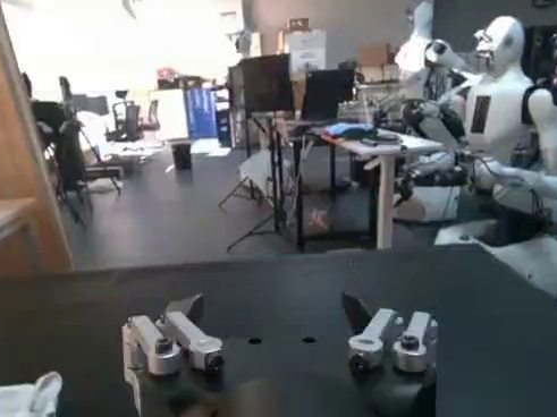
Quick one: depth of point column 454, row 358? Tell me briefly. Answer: It's roughly 0.43 m from the lens.
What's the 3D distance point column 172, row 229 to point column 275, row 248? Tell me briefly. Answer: Somewhere around 1.03 m.
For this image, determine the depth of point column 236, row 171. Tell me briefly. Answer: Its depth is about 4.95 m.
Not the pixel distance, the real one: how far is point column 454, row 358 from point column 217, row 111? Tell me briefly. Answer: Somewhere around 6.98 m.
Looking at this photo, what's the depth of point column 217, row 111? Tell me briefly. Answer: 6.98 m, roughly.
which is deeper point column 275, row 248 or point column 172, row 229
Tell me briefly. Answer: Point column 172, row 229 is farther.
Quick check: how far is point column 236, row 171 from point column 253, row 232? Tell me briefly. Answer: Somewhere around 2.35 m.
